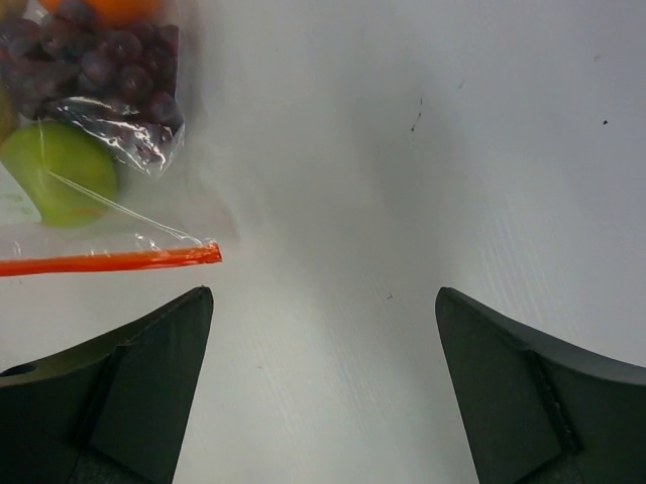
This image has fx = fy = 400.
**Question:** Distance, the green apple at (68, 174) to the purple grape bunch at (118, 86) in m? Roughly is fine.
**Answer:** 0.07

